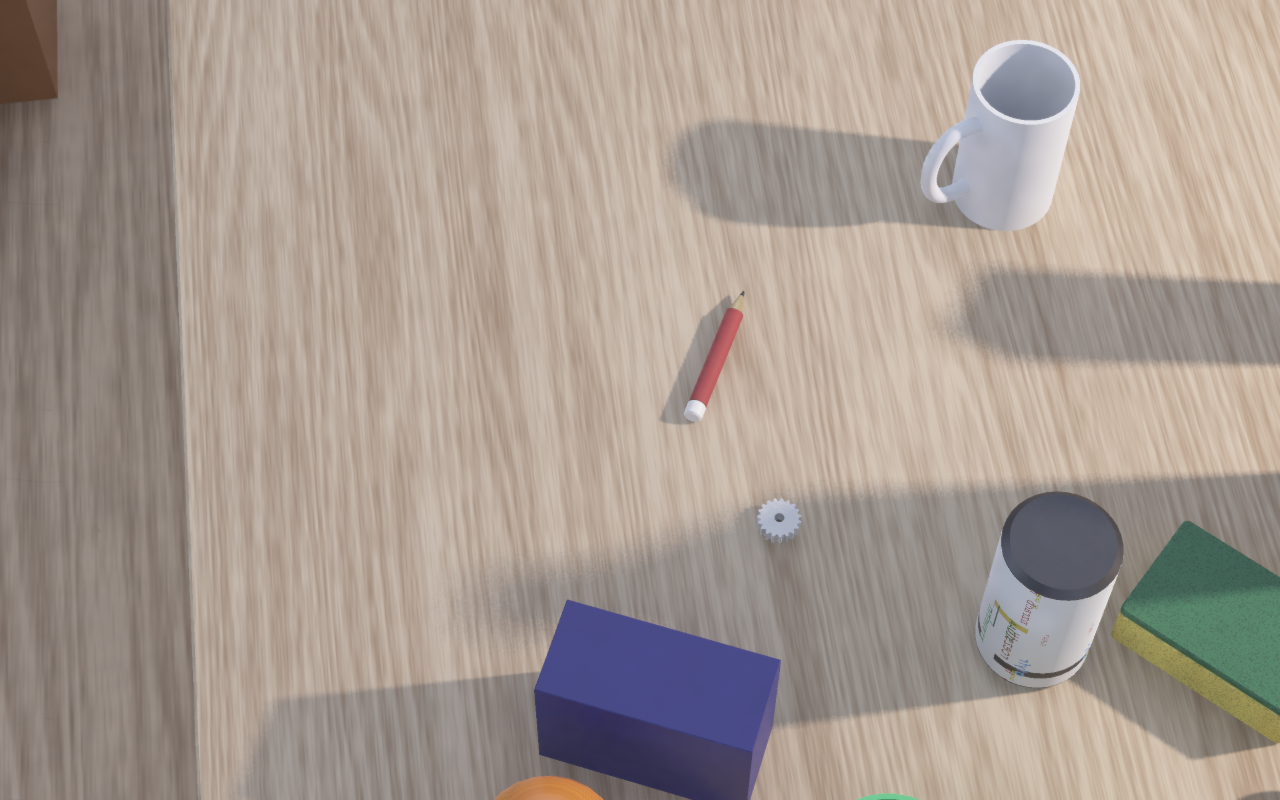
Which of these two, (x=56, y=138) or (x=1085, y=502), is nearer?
(x=1085, y=502)

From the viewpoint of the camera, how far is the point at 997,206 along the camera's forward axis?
1.532 metres

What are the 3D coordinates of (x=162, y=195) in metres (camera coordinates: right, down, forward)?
(-0.481, -0.206, 2.431)

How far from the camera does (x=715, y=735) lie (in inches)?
50.21

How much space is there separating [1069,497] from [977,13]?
45.9 centimetres

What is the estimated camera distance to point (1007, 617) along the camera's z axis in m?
1.331

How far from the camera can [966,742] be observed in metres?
1.371

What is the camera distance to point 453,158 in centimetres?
158.1

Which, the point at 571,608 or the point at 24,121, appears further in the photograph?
the point at 24,121

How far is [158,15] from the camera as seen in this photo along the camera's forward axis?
2551 mm

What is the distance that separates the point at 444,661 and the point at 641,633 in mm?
147

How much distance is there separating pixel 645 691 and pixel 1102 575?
25.2cm

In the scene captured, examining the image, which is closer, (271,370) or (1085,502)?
(1085,502)

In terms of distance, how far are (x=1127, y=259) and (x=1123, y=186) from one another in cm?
5.8

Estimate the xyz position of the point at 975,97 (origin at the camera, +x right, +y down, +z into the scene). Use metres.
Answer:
(0.205, -0.184, 1.473)

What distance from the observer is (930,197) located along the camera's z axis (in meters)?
1.518

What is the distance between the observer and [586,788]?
50.97 inches

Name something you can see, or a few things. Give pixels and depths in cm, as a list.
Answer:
- block [655, 705]: 128.4 cm
- marker [715, 361]: 148.8 cm
